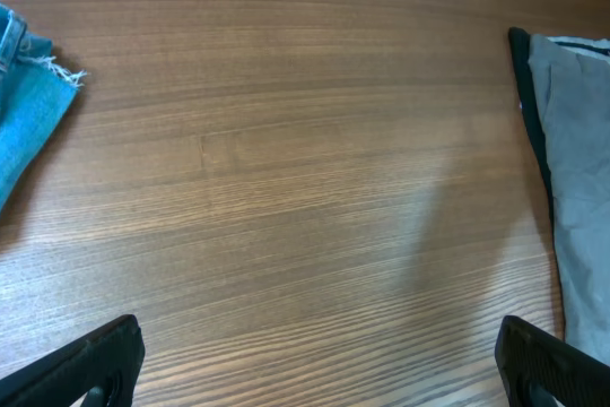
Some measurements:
The planar move that aligns the end effector with the cloth located at (19, 89) is 0.290 meters left and 0.018 meters up.
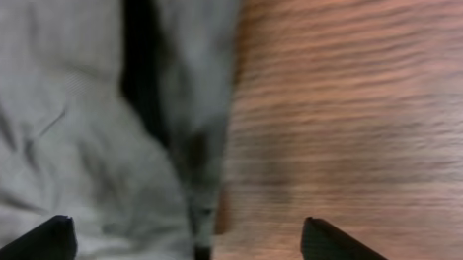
The planar move that aligns the end effector with the grey cloth located at (15, 144) is 0.067 meters left and 0.010 meters up.
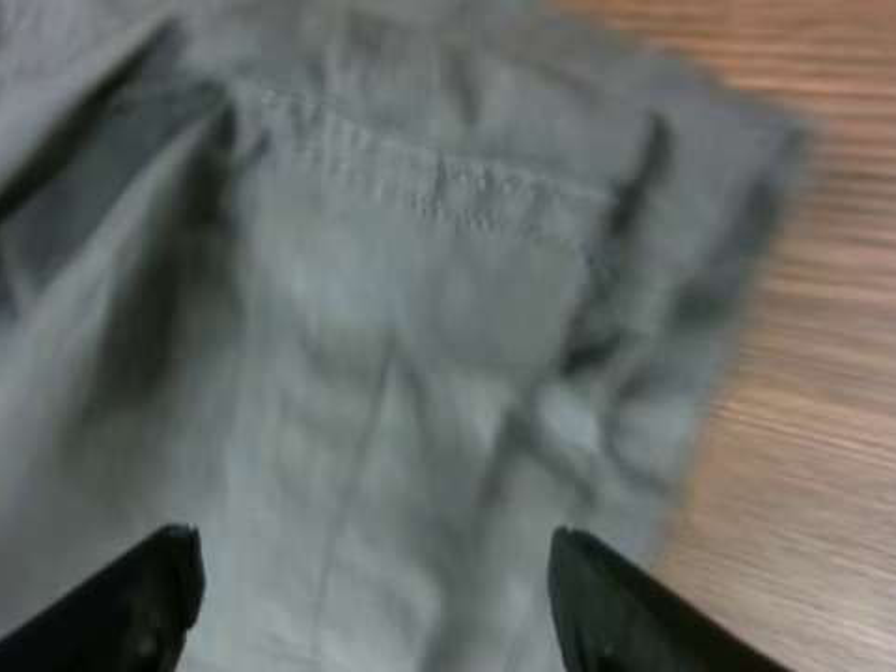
The planar move that aligns the end effector with the grey cloth located at (292, 292) is 0.021 meters left and 0.017 meters up.
